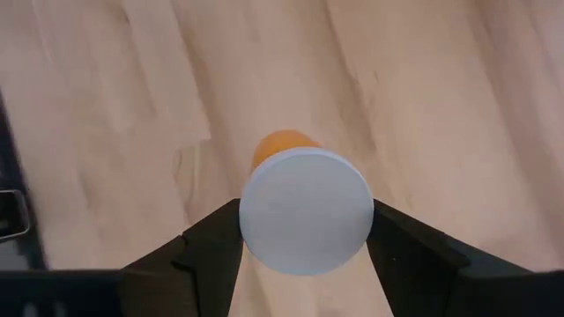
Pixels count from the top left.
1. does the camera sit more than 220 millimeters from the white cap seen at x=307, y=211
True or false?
False
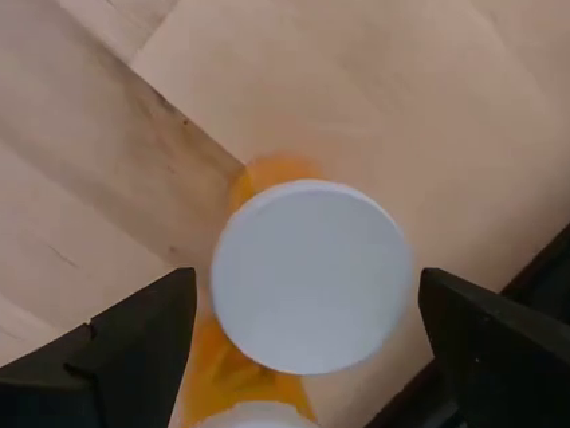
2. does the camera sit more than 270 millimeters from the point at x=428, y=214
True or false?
False
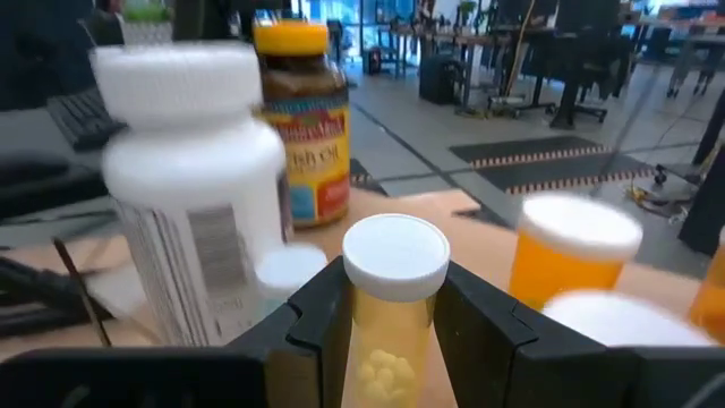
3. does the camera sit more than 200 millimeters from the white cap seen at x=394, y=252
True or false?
False
